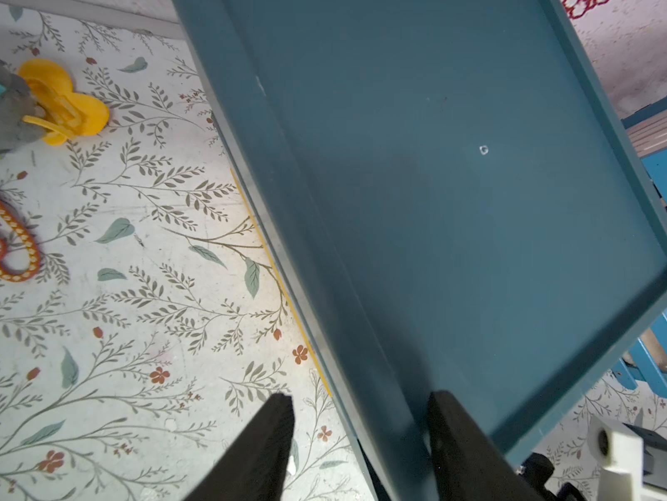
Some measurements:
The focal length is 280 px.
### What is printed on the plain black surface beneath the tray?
The surface is not plain black; it is white, with a printed pattern of leafy stems and small reddish-brown flowers.

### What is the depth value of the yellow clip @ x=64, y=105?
The distance between the lens and the yellow clip @ x=64, y=105 is 0.263 meters.

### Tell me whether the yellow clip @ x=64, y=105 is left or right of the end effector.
To line up with the yellow clip @ x=64, y=105, the gripper must shift left.

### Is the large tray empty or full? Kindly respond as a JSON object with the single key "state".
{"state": "empty"}

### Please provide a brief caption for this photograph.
Gripper at a tray's edge

